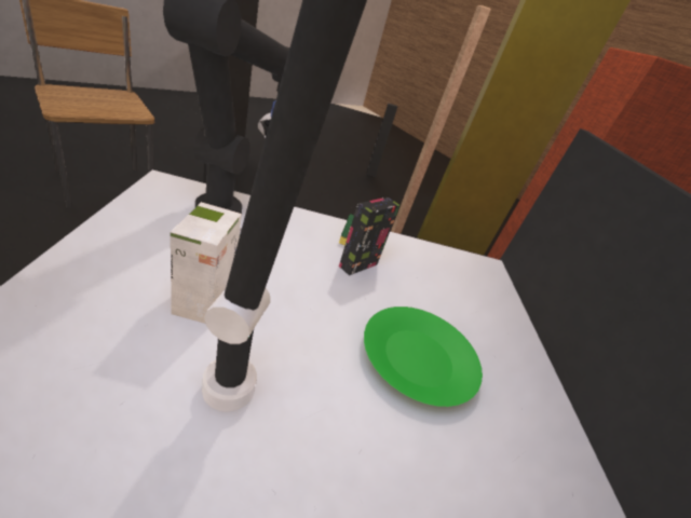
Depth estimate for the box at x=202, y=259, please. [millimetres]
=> About 543 millimetres
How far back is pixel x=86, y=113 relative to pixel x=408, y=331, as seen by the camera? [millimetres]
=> About 977 millimetres
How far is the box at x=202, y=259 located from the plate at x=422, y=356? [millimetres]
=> About 411 millimetres
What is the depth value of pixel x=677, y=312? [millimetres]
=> About 533 millimetres
